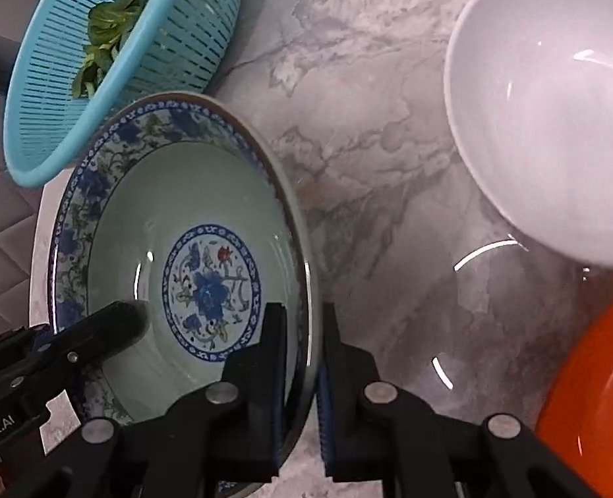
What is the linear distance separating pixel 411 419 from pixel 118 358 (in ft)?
0.488

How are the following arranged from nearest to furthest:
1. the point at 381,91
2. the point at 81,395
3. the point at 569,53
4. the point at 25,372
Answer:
the point at 25,372, the point at 569,53, the point at 81,395, the point at 381,91

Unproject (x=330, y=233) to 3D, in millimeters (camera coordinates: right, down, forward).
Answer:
(12, -7, 193)

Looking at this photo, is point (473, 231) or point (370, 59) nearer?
point (473, 231)

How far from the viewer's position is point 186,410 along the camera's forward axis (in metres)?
0.075

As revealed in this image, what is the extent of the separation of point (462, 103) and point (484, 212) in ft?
0.182

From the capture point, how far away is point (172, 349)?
6.87 inches

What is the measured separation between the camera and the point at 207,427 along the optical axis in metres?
0.070

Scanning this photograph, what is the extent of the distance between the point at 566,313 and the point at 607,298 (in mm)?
19

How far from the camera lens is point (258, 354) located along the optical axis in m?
0.095

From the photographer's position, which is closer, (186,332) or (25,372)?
(25,372)

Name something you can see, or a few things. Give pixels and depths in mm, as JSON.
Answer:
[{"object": "white bowl", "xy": [596, 112], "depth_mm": 129}]

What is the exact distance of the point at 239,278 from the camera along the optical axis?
15.5 cm

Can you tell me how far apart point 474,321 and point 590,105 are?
10.4 centimetres

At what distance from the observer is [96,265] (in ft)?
0.576

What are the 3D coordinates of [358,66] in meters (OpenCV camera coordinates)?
(0.027, -0.092, 0.189)

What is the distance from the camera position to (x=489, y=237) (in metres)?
0.154

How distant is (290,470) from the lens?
7.71 inches
